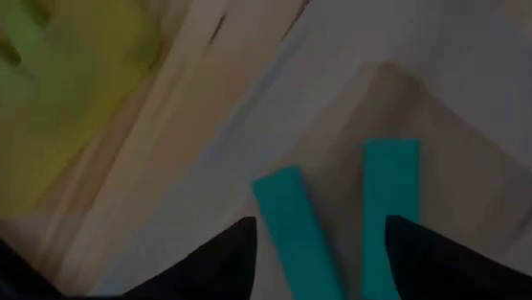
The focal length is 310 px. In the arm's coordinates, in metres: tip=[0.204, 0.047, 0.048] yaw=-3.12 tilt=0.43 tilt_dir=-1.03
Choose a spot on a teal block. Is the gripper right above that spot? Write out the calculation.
Teal block: pixel (278, 190)
Where the gripper would land: (335, 213)
Gap right in the image ≈ -0.026 m
Gap up in the image ≈ 0.013 m
Image right, in the arm's axes = (cos(yaw), sin(yaw)) = (cos(-3.12), sin(-3.12)) = (-1.000, -0.022)
Image up, in the arm's axes = (-sin(yaw), cos(yaw)) = (0.022, -1.000)
Move = gap right × image right + gap up × image up = -0.026 × (-1.000, -0.022) + 0.013 × (0.022, -1.000) = (0.026, -0.012) m
Target = tip + move = (0.204, 0.047) + (0.026, -0.012) = (0.230, 0.035) m
Distance to move = √(0.026² + (-0.012)²) = 0.029 m
Lined up (within 0.02 m)? 0.029 ≥ 0.02, so no
